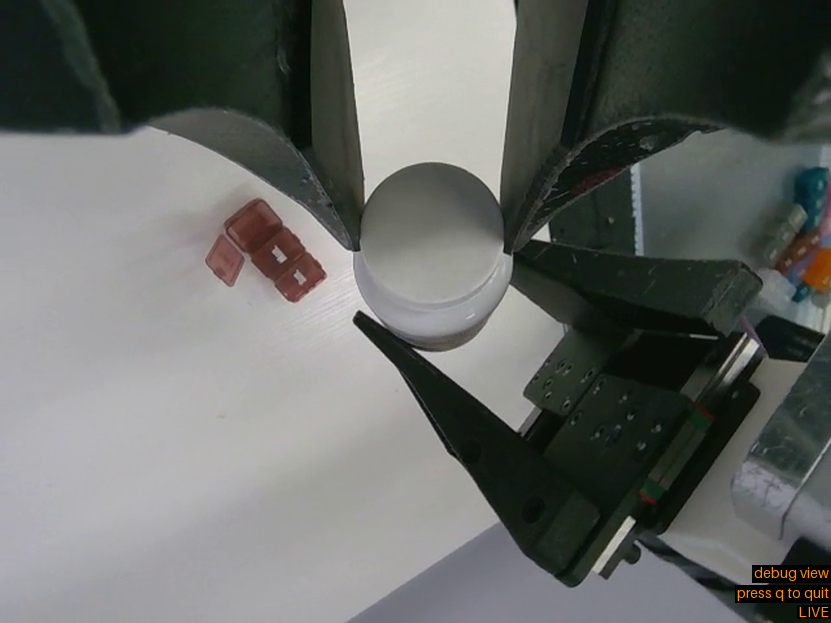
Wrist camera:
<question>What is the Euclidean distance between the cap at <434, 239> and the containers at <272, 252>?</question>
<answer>around 11.9 inches</answer>
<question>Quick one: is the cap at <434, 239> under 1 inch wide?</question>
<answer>no</answer>
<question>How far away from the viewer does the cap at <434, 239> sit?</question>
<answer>around 5.2 inches</answer>
